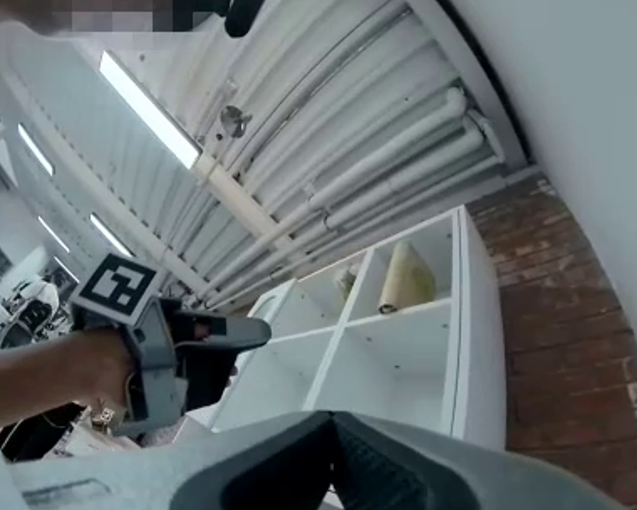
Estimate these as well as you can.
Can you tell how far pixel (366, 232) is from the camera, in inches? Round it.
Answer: About 64 in.
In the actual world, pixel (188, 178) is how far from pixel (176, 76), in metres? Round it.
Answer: About 1.02 m.
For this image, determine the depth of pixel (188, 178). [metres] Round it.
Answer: About 2.49 m.
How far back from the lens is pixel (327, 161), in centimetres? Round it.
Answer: About 180 cm.
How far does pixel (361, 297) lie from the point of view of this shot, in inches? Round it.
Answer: About 25 in.
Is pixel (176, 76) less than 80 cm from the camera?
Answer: Nope.
